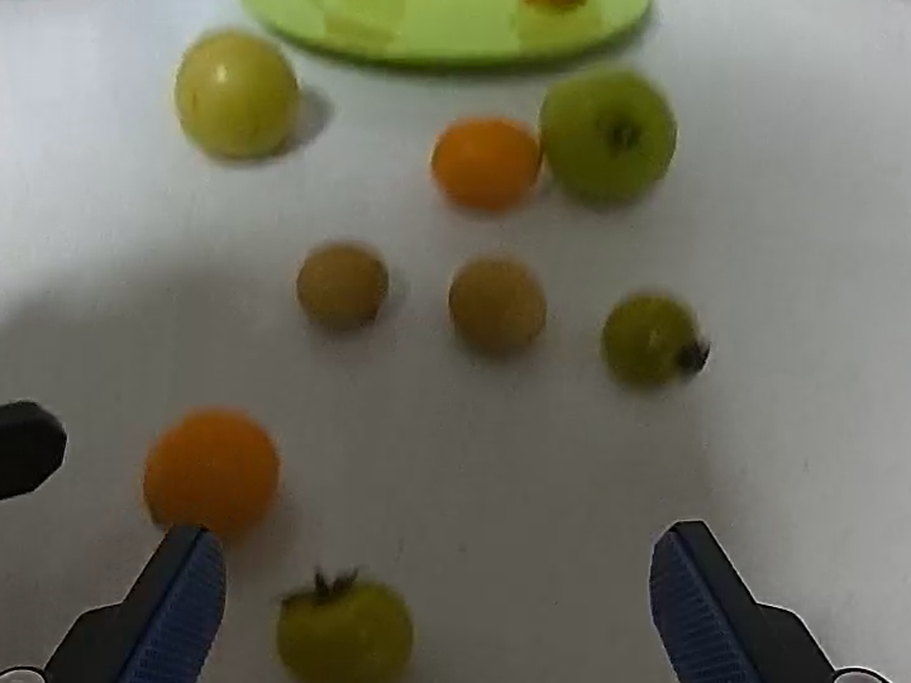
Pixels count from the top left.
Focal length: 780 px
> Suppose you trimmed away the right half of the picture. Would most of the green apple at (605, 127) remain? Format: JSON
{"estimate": "no"}
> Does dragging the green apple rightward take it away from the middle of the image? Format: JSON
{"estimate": "yes"}
